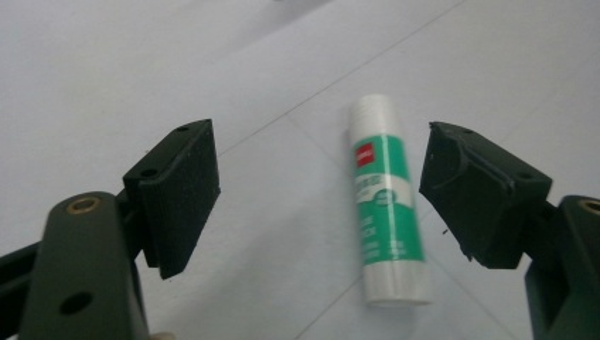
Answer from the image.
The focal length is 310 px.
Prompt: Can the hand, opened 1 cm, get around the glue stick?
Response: No

